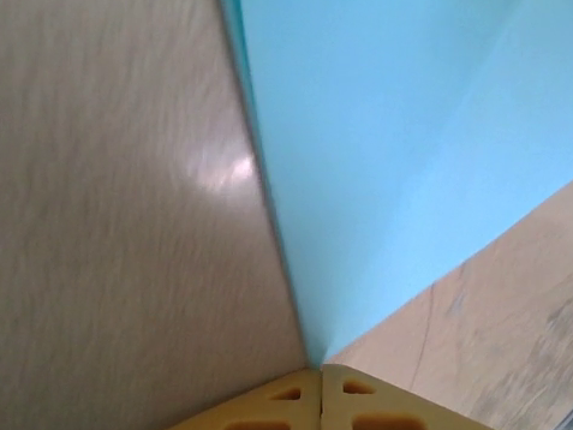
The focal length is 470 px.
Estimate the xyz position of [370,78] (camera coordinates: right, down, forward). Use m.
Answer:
(0.012, -0.020, 0.067)

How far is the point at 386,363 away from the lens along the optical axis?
10.8cm

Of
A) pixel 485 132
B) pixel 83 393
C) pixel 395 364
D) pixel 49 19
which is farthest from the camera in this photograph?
pixel 395 364

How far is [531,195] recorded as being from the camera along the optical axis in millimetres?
114

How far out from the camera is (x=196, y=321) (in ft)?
0.23

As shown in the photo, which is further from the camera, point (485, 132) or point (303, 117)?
point (485, 132)

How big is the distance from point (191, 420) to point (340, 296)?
1.29 inches

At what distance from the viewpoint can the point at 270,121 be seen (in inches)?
2.39

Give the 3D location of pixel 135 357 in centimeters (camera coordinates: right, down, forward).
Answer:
(-2.1, 2.0, 6.5)

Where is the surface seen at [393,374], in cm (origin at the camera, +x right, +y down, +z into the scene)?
(2.6, 3.9, 11.3)

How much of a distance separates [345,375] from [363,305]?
0.01 m

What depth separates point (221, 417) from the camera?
0.237ft

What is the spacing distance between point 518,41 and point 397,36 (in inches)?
1.28

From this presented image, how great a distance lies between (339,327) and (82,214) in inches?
2.15

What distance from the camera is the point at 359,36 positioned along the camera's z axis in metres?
0.06

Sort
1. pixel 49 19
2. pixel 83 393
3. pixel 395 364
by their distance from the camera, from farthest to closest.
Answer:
pixel 395 364 > pixel 83 393 > pixel 49 19

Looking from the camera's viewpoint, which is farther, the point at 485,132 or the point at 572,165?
the point at 572,165

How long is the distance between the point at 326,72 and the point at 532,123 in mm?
61

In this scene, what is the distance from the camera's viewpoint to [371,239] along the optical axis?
84mm

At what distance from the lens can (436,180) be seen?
0.09 meters

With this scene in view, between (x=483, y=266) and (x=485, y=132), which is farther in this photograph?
(x=483, y=266)

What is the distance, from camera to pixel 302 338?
0.282 feet
